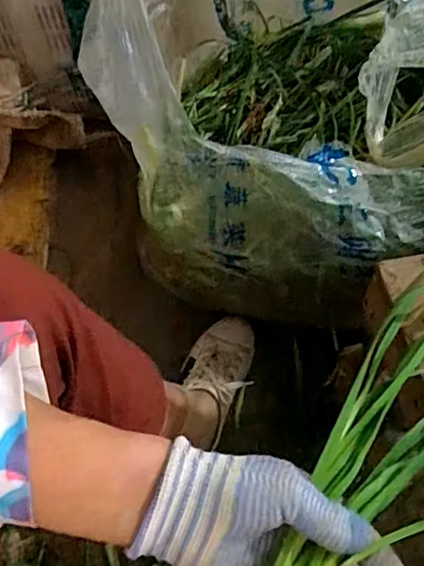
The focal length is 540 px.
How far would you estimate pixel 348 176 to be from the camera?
0.585 m

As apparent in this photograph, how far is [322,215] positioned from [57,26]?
1.991 ft

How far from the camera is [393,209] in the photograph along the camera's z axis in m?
0.579

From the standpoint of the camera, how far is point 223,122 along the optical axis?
0.807 m

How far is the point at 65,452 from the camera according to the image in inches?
12.12

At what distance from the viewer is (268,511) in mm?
297

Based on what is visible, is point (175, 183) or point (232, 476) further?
point (175, 183)

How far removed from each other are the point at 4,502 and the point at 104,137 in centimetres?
88.1

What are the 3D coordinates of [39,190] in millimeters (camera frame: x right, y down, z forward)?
(-308, -167, 1001)

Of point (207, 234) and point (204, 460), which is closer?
point (204, 460)

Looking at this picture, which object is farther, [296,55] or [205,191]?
[296,55]

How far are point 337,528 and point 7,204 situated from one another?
2.869 ft

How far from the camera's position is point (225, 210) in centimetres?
59.7

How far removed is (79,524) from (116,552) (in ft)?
1.481

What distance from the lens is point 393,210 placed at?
57.8 centimetres

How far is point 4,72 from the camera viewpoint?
3.241 feet

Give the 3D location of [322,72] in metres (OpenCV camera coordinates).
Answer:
(0.168, -0.320, 0.798)

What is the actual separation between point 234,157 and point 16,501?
1.220ft

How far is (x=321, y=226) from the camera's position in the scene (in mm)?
570

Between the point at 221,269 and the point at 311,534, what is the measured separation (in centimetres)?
44.1

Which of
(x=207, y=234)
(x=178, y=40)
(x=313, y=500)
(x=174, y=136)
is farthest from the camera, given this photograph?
(x=178, y=40)

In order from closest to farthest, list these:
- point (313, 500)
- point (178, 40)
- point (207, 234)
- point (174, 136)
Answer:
point (313, 500)
point (174, 136)
point (207, 234)
point (178, 40)

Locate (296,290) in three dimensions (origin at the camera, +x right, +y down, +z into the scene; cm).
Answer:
(11.1, 1.0, 69.7)
